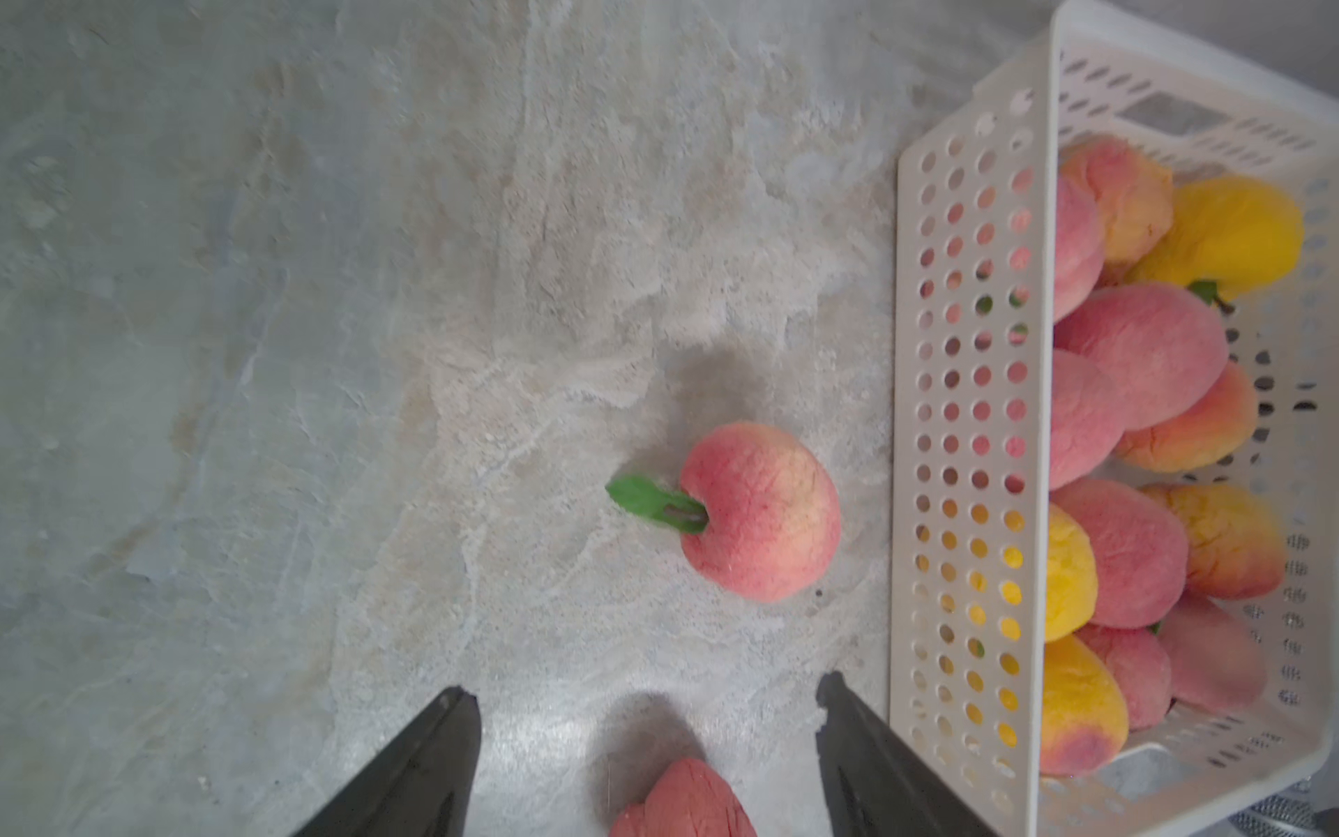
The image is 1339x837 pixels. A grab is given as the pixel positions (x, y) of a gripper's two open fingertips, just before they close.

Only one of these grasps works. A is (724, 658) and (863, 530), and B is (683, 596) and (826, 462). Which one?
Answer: B

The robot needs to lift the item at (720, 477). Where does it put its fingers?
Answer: [[709, 611], [773, 400]]

